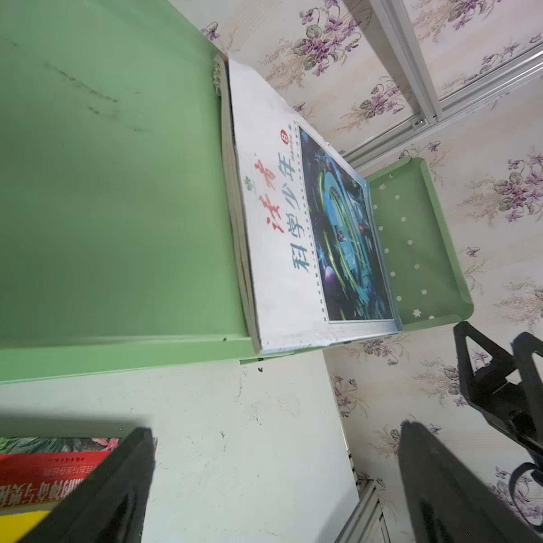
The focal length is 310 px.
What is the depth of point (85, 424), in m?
0.330
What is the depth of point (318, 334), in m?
0.210
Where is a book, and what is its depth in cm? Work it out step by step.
Pixel: (307, 255)
Edges: (275, 91), (328, 345)
Apparent size = sqrt((328 - 275)**2 + (345 - 91)**2) = 259 px
Real size ~ 19.3 cm
Depth = focal length * real size / apparent size = 310 * 19.3 / 259 = 23.1 cm
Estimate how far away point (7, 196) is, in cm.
9.8
